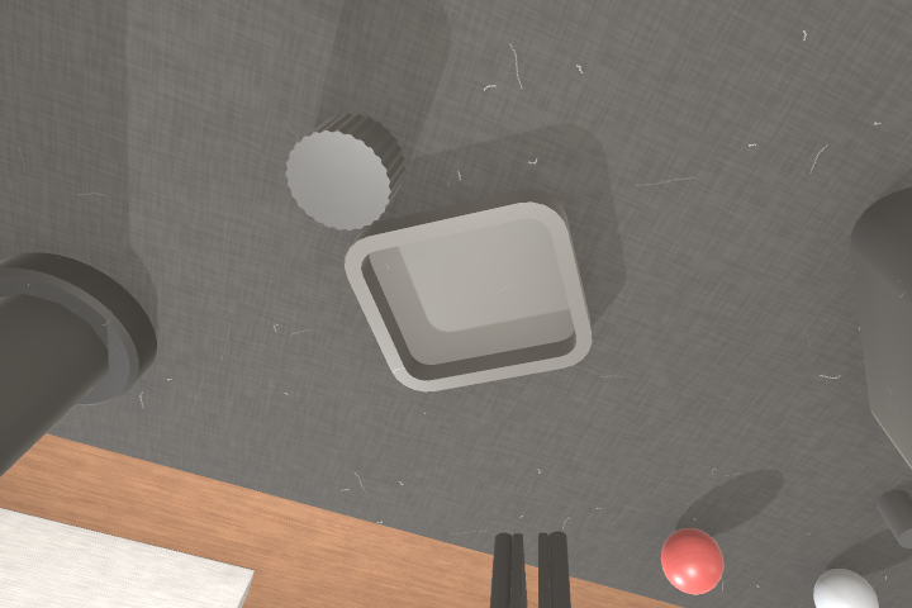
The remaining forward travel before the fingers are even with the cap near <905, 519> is 0.173 m.
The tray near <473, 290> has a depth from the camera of 0.302 m.
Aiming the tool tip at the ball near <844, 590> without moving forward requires 0.216 m to the right and 0.273 m down.
